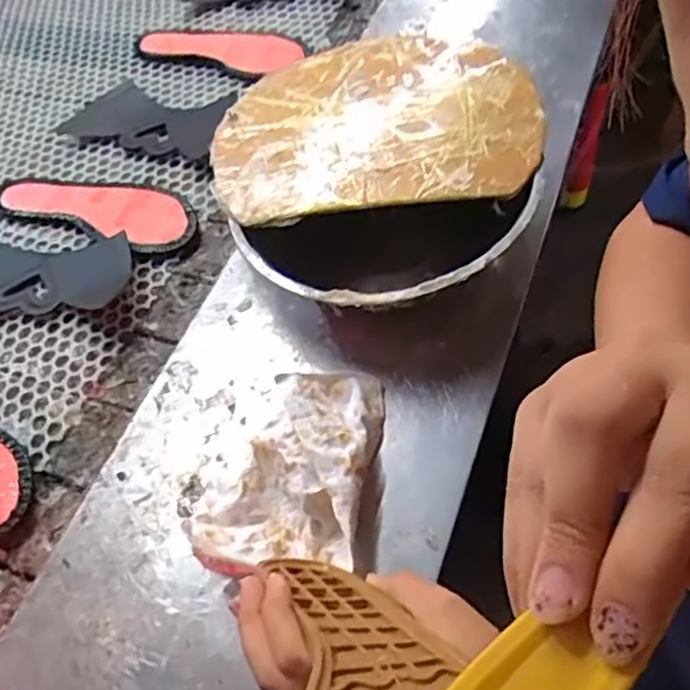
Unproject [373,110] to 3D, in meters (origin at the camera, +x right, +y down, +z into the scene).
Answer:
(0.021, -0.179, 0.509)

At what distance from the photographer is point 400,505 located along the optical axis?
410 mm

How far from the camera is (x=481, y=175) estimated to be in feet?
1.491

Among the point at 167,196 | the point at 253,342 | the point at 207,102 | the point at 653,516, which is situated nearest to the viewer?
the point at 653,516

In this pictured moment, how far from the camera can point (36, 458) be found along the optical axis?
0.495 meters

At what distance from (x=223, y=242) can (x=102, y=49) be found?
38.3 cm

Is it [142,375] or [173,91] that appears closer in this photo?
[142,375]

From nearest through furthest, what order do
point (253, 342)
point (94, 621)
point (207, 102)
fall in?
1. point (94, 621)
2. point (253, 342)
3. point (207, 102)

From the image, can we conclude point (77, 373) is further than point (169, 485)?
Yes

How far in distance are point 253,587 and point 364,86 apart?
0.387m

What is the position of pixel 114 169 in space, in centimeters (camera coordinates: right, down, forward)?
(-23.2, -17.6, 67.3)

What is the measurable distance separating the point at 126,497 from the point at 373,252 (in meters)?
0.240

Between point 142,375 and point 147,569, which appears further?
point 142,375

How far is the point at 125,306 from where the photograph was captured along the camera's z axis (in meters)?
0.562

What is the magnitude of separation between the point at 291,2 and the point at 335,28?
2.80 inches

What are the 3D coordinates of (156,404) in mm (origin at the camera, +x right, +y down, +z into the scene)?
(-135, 43, 478)

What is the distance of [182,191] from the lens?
635 millimetres

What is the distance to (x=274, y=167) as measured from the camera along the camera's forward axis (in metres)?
0.494

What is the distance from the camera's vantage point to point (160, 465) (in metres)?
0.451

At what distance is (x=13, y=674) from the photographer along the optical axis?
386 mm

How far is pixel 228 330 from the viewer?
19.87 inches

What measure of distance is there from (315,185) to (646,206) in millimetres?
216

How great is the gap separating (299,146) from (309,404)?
204 mm
